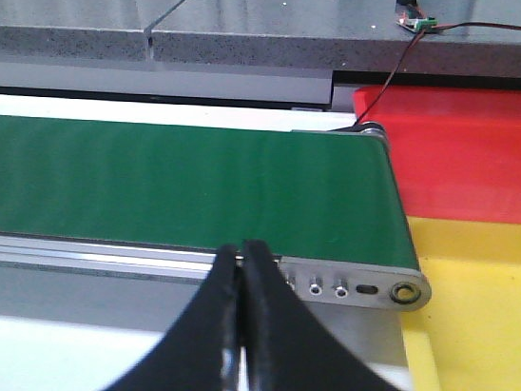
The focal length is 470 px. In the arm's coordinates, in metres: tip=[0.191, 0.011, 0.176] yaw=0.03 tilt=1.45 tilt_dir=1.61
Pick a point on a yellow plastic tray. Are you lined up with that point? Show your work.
Yellow plastic tray: at (476, 338)
Going straight down, the gripper lands: below the image
Gap right in the image ≈ 0.138 m
Gap up in the image ≈ 0.119 m
Image right, in the arm's axes = (cos(yaw), sin(yaw)) = (cos(0.03), sin(0.03)) = (1.000, 0.030)
Image up, in the arm's axes = (-sin(yaw), cos(yaw)) = (-0.030, 1.000)
Move = gap right × image right + gap up × image up = 0.138 × (1.000, 0.030) + 0.119 × (-0.030, 1.000) = (0.134, 0.123) m
Target = tip + move = (0.191, 0.011) + (0.134, 0.123) = (0.325, 0.134) m
Length of the move = √(0.134² + 0.123²) = 0.182 m
Lined up (within 0.02 m)? 0.182 ≥ 0.02, so no
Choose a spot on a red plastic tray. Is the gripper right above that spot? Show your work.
Red plastic tray: at (468, 147)
Going straight down, the gripper lands: below the image
Gap right in the image ≈ 0.228 m
Gap up in the image ≈ 0.352 m
Image right, in the arm's axes = (cos(yaw), sin(yaw)) = (cos(0.03), sin(0.03)) = (1.000, 0.030)
Image up, in the arm's axes = (-sin(yaw), cos(yaw)) = (-0.030, 1.000)
Move = gap right × image right + gap up × image up = 0.228 × (1.000, 0.030) + 0.352 × (-0.030, 1.000) = (0.217, 0.359) m
Target = tip + move = (0.191, 0.011) + (0.217, 0.359) = (0.408, 0.370) m
Length of the move = √(0.217² + 0.359²) = 0.419 m
Lined up (within 0.02 m)? 0.419 ≥ 0.02, so no
